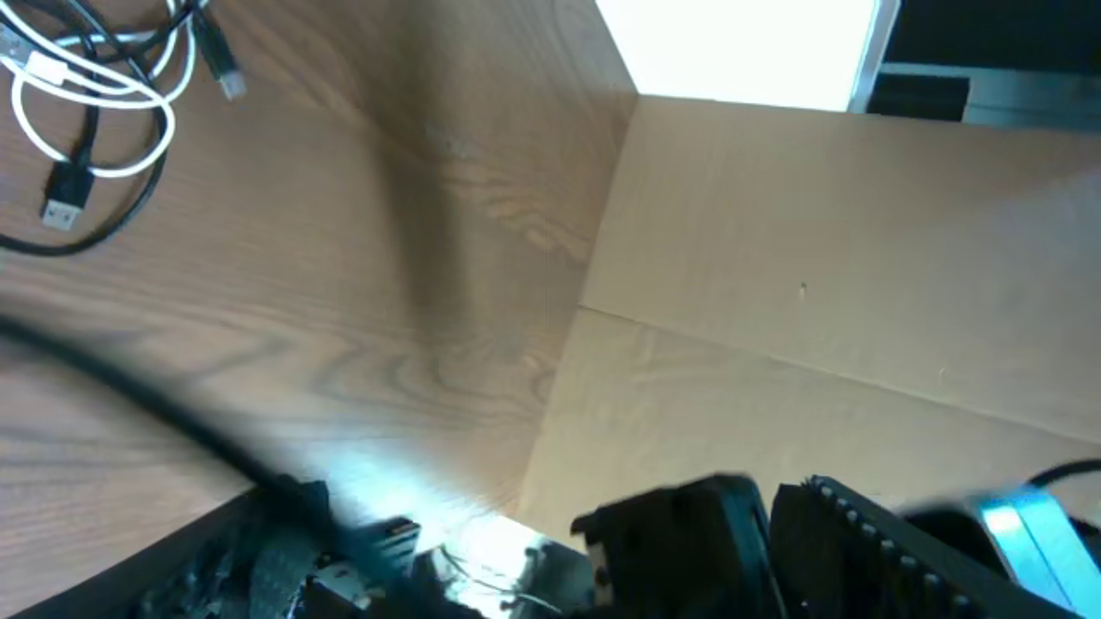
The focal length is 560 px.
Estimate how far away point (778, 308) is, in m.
0.891
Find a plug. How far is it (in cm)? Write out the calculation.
Location: (71, 181)
Edge pixels: (56, 229), (75, 163)
Apparent size = √((75 − 56)² + (229 − 163)²) = 69 px
True size ≈ 3.6 cm
Depth = focal length × true size / apparent size = 560 × 3.6 / 69 = 29.2 cm
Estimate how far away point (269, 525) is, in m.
0.074
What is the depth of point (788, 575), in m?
0.087
